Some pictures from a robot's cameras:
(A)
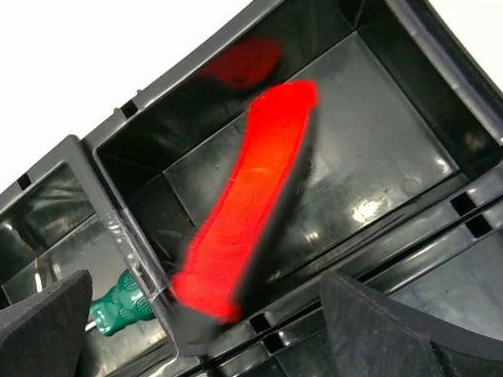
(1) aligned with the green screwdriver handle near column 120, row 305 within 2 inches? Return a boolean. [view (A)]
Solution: False
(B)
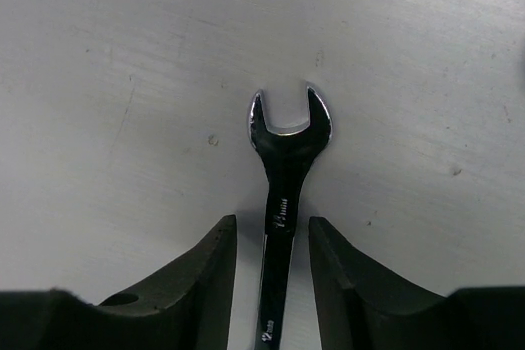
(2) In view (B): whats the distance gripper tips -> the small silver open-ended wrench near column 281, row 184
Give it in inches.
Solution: 0.7 inches.
